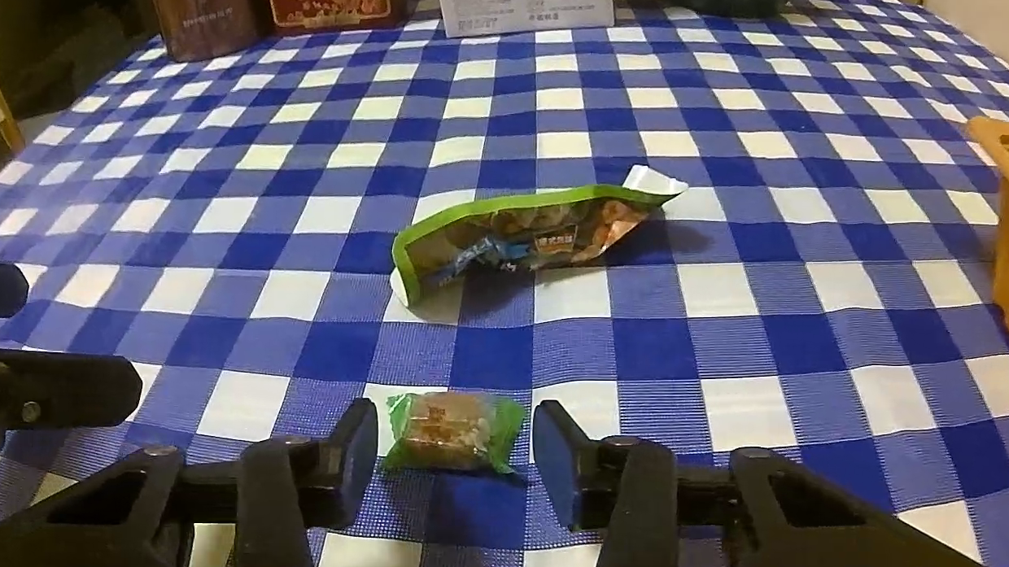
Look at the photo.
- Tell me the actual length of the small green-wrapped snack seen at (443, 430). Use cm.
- 4 cm.
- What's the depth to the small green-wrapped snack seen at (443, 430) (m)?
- 0.17 m.
